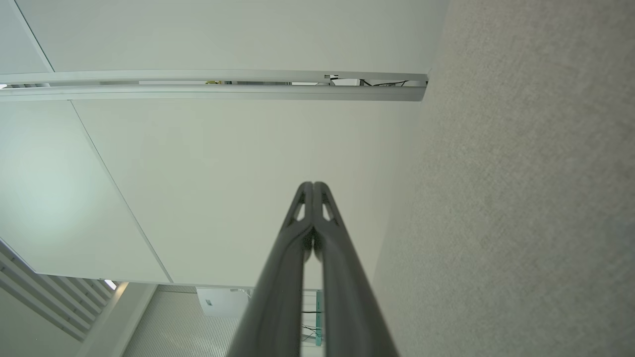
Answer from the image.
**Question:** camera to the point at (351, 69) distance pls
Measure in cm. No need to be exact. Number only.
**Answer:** 61

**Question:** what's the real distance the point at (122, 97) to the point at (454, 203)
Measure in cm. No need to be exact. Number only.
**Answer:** 84

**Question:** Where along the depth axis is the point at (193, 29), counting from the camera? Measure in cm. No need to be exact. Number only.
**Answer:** 57

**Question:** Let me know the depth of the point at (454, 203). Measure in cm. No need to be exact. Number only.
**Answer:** 24

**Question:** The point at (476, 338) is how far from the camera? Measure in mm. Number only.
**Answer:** 199

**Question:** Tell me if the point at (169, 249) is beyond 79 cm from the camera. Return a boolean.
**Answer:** True

